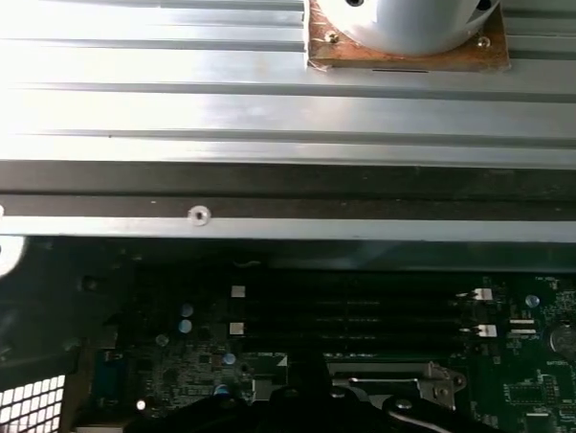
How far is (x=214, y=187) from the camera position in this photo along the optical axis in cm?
9.2

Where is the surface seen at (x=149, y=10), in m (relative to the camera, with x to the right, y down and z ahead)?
(-0.116, -0.172, 0.313)

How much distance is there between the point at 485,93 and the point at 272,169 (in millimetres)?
271

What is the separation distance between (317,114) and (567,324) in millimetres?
215

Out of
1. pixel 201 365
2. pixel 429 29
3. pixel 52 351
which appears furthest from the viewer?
pixel 429 29

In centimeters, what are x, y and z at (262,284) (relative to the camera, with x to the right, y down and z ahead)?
(-1.6, 4.2, 23.3)

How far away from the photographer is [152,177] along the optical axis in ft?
0.301

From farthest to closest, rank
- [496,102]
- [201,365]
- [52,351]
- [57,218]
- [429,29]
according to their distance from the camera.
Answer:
[496,102] > [429,29] > [201,365] > [52,351] > [57,218]

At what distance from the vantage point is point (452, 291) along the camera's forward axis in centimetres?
23.5

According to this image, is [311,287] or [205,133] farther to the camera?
[205,133]

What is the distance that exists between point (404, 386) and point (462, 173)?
0.550 feet

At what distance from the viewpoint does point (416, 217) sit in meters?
0.092

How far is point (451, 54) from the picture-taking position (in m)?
0.295

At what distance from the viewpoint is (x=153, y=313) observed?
0.746ft

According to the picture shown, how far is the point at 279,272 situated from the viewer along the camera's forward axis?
0.234m

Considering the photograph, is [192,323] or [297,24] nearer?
[192,323]

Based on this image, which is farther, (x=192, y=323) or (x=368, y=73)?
(x=368, y=73)

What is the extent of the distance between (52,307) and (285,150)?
0.189 meters

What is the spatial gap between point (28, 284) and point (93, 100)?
220 mm

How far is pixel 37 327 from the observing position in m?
0.127

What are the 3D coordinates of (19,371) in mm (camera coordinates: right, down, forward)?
(-108, 62, 149)

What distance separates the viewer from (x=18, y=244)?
0.089 meters

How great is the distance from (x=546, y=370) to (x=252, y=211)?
23.3 centimetres
